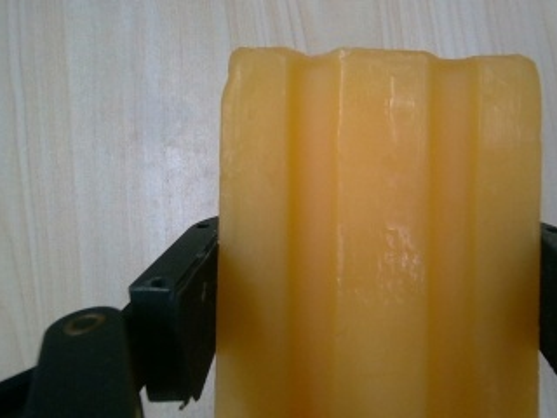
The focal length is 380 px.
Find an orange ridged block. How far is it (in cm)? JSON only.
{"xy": [378, 314], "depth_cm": 7.5}
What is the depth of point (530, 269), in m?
0.08
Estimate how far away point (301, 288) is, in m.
0.08
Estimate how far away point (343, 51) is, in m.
0.08
